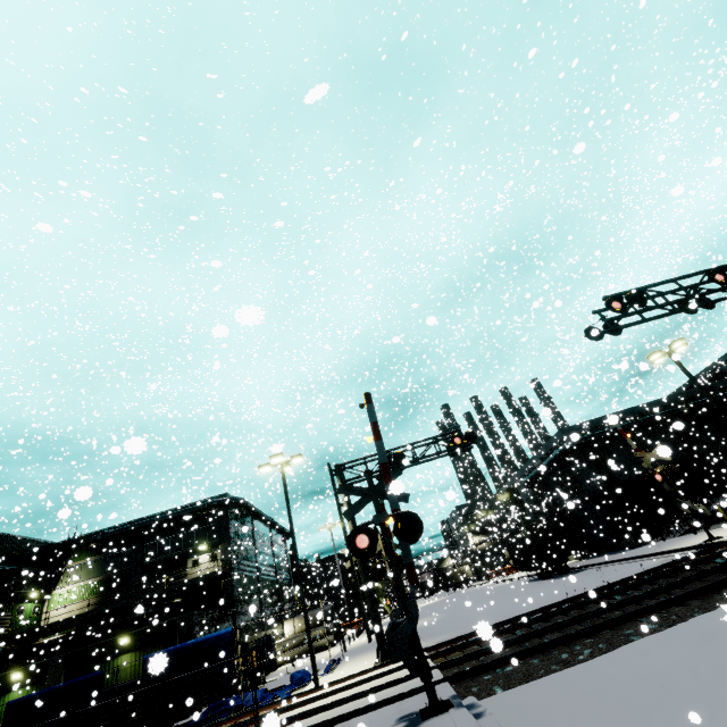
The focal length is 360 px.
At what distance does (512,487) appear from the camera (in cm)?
5097

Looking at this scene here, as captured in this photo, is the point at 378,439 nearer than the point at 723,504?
No

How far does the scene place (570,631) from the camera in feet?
35.9

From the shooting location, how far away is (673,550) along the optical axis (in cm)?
2056

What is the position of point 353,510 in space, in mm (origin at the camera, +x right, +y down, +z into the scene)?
(-258, 3930, 9711)

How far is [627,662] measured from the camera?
7.40m

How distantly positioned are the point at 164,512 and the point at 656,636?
38.6 metres

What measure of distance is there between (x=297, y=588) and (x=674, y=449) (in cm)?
3709

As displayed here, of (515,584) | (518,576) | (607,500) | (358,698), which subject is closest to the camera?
(358,698)

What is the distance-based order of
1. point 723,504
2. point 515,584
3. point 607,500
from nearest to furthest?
point 723,504, point 607,500, point 515,584

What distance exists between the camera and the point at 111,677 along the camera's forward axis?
73.9 feet

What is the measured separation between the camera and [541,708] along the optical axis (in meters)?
6.65

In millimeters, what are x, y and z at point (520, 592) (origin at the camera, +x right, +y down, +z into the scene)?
(12410, 18054, 28672)

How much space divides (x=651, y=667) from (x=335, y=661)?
770 inches

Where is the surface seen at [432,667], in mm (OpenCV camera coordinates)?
(2068, 9143, 10938)

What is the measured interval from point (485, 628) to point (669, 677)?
695 centimetres

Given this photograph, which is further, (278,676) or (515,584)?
(515,584)

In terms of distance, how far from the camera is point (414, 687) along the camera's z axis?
9.82m

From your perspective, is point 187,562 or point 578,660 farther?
point 187,562

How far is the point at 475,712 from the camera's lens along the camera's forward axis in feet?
23.8

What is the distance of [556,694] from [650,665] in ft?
6.10

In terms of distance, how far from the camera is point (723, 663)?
6004mm

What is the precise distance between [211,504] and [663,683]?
3483cm
